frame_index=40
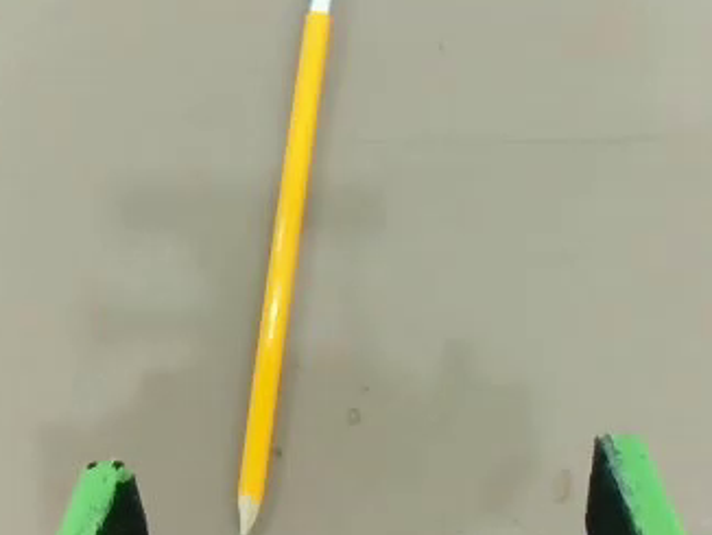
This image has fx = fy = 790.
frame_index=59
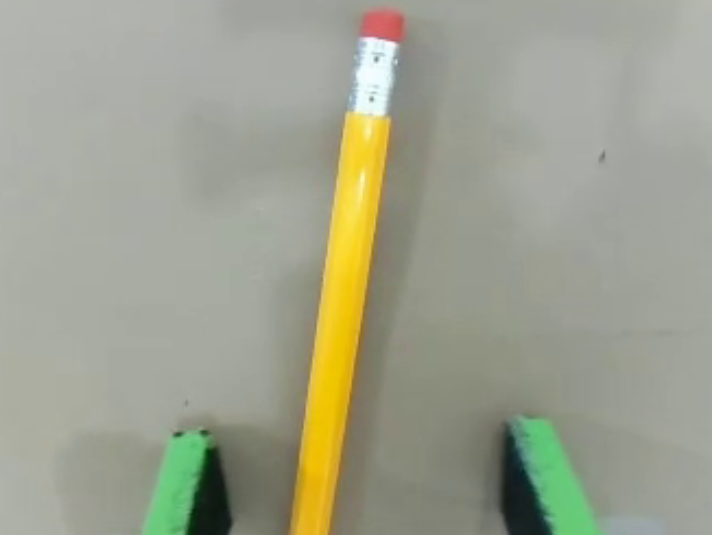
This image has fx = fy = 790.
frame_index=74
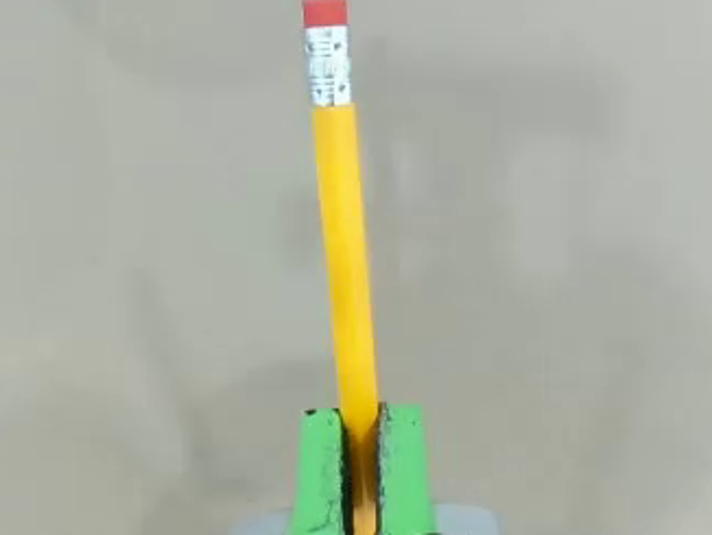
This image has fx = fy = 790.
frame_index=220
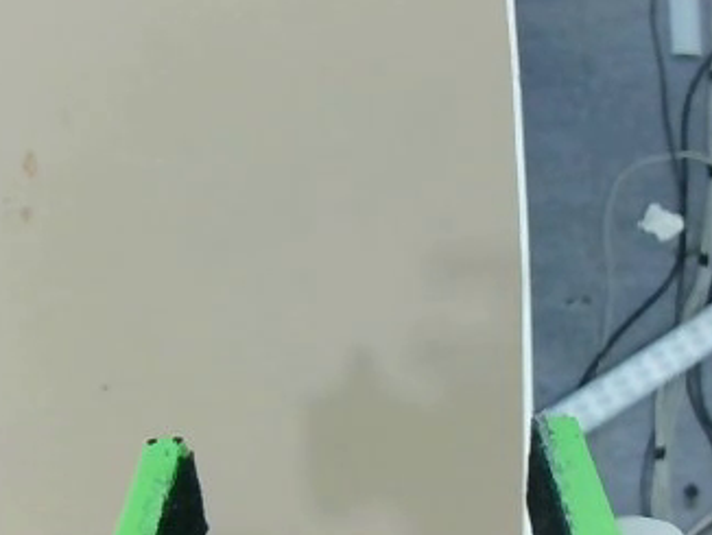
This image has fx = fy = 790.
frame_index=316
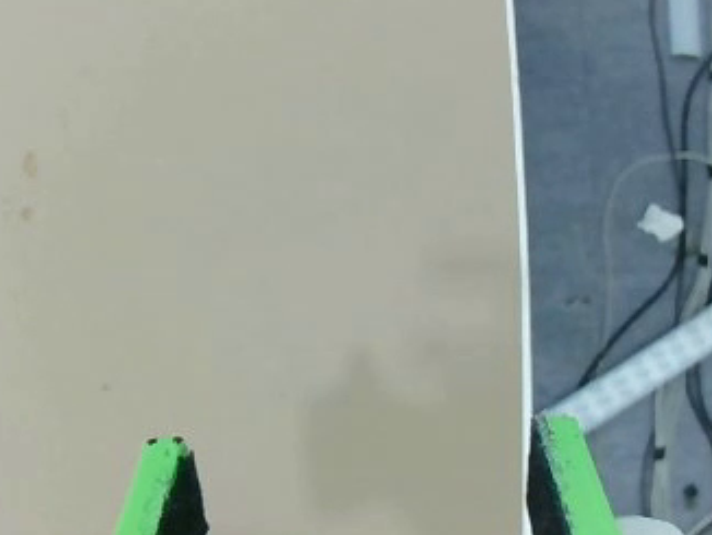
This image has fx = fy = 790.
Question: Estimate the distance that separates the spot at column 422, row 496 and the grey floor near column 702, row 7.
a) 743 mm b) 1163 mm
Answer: b

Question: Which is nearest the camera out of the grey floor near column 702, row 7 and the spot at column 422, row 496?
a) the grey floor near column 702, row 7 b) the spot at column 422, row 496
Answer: b

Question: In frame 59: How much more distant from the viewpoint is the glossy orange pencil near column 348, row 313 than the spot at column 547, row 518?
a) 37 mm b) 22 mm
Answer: b

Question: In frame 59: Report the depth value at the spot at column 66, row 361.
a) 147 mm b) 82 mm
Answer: a

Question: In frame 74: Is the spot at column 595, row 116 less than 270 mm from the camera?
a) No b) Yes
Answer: b

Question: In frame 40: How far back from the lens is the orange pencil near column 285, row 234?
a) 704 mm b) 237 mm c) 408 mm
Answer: b

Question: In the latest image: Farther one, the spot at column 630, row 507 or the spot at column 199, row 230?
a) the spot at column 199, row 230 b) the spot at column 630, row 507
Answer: b

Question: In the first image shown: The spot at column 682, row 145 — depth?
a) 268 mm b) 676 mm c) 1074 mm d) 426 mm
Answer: a

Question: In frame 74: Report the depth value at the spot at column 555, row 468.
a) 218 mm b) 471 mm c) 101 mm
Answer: a

